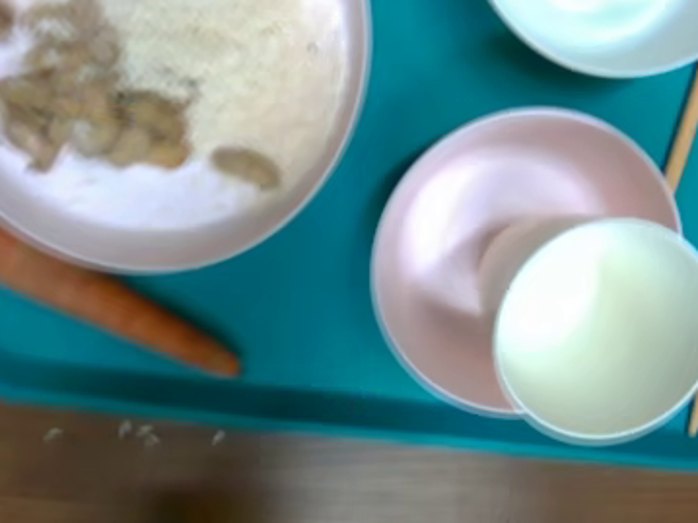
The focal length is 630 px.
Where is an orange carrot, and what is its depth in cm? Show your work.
Pixel: (63, 286)
Opposite edges: (93, 323), (114, 279)
Size in pixels = √((114 - 93)² + (323 - 279)²) = 49 px
Real size ≈ 2.1 cm
Depth = focal length × real size / size in pixels = 630 × 2.1 / 49 = 27.0 cm
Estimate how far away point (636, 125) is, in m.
0.27
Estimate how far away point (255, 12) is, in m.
0.25
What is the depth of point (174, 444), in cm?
31.4
